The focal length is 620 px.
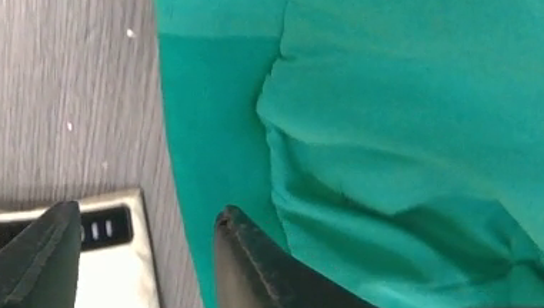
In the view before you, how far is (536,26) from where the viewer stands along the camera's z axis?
0.175 metres

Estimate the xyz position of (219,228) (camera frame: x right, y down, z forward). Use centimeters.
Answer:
(-1.2, 1.6, 13.3)

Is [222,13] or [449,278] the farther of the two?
[449,278]

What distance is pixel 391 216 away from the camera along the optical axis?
10.44 inches

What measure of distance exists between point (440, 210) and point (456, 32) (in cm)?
11.3

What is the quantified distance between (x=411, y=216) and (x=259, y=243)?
168 millimetres

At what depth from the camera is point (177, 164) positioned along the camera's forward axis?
0.765 ft

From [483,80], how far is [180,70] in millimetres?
96

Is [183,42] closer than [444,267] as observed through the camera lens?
Yes

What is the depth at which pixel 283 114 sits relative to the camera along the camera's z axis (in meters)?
0.232

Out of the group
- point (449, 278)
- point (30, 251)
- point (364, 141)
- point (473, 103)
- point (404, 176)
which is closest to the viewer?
point (30, 251)

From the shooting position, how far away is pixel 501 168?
194 mm

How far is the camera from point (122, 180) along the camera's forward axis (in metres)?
0.273

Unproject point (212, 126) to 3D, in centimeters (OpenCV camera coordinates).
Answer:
(-2.3, -1.0, 23.3)

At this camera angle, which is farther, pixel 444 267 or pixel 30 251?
pixel 444 267

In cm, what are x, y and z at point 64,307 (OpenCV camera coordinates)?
(-4.1, 3.0, 11.7)

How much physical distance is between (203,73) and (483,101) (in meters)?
0.090

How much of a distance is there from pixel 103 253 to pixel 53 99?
2.86 inches

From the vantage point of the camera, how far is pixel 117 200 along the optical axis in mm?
267

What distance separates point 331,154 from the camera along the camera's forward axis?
24.1 centimetres

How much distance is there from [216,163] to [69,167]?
74mm

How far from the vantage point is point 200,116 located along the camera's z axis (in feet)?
0.752

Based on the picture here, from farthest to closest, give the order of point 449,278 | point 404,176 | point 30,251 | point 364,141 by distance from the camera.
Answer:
point 449,278, point 404,176, point 364,141, point 30,251
